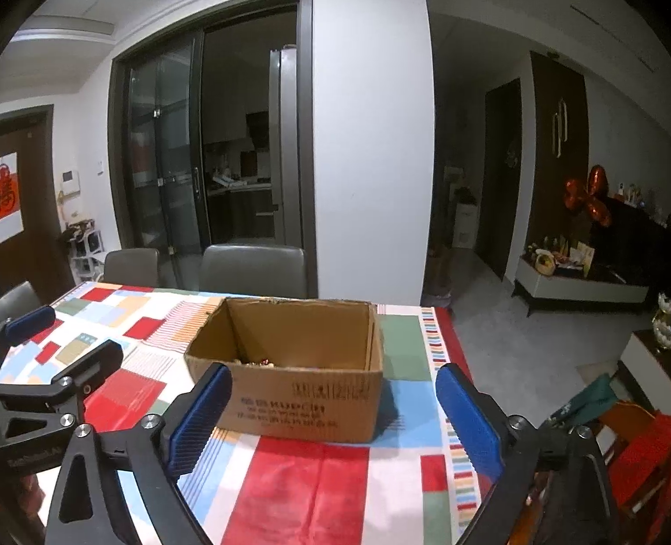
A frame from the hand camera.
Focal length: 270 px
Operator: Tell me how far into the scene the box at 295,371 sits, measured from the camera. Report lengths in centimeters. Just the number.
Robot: 26.3
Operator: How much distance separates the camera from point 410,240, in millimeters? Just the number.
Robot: 1386
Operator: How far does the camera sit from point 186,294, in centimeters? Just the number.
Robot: 73.3
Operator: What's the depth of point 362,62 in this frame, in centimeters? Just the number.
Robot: 103.5
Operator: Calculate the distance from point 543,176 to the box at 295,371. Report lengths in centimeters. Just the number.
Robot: 248.5
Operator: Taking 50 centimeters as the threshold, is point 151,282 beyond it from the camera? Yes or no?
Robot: Yes
